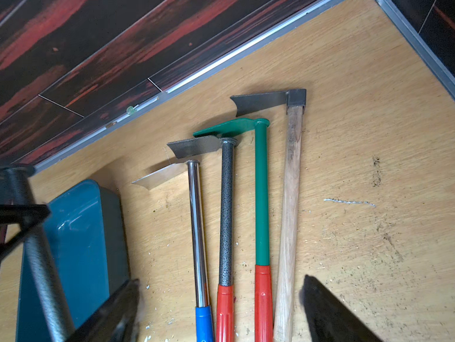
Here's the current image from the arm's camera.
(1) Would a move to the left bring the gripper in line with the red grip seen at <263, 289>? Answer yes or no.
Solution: No.
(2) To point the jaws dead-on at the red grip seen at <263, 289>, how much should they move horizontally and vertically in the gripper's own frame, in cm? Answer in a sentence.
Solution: The sideways and vertical offset from the gripper's axis to the red grip seen at <263, 289> is 7.0 centimeters right and 18.0 centimeters down.
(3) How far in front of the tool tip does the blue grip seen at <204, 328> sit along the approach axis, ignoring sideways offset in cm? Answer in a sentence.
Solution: The approach-axis offset between the TCP and the blue grip seen at <204, 328> is 11.4 centimeters.
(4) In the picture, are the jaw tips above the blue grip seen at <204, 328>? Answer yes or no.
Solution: Yes.
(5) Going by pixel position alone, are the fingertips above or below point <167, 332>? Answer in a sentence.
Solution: In the picture, the fingertips are above point <167, 332>.
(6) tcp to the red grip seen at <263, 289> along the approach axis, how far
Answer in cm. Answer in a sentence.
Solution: The forward offset of the red grip seen at <263, 289> from the gripper's fingertips along the gripper's pointing direction is 12.9 centimeters.
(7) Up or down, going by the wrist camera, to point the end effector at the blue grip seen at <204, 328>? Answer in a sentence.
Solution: To aim directly at the blue grip seen at <204, 328>, the end effector must shift, in its own camera frame, down.
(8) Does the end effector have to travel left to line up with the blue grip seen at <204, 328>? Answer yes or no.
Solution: Yes.
